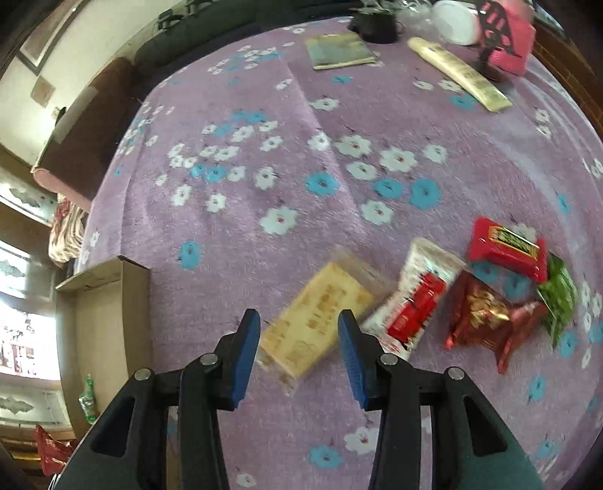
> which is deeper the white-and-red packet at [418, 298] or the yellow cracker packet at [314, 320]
yellow cracker packet
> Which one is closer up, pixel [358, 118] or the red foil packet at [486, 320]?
red foil packet at [486, 320]
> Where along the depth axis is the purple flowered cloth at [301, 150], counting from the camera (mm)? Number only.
174
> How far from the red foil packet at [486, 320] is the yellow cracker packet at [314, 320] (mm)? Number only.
97
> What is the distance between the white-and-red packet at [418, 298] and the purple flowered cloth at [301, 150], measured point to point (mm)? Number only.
139
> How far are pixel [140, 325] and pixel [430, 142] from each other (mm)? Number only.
284
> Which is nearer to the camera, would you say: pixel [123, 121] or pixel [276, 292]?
pixel [276, 292]
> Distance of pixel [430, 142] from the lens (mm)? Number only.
147
